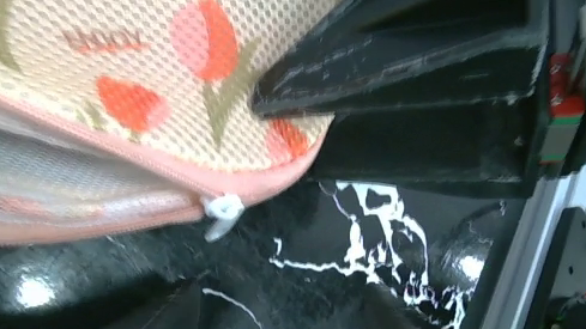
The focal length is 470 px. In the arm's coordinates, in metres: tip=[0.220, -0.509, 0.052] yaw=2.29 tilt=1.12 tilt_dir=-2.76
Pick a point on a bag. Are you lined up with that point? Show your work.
Bag: at (78, 134)
Spot straight below the gripper: (228, 295)
Error right in the picture ≈ -0.067 m
Error up in the picture ≈ 0.032 m
Picture right, in the arm's axes = (cos(yaw), sin(yaw)) = (cos(2.29), sin(2.29)) = (-0.659, 0.752)
Picture up, in the arm's axes = (-sin(yaw), cos(yaw)) = (-0.752, -0.659)
Move = error right * picture right + error up * picture up = -0.067 * (-0.659, 0.752) + 0.032 * (-0.752, -0.659) = (0.020, -0.071) m
Goal = tip + move = (0.220, -0.509) + (0.020, -0.071) = (0.240, -0.580) m
Distance to move = sqrt(0.020^2 + (-0.071)^2) = 0.074 m
Lined up (within 0.02 m)? 0.074 >= 0.02, so no
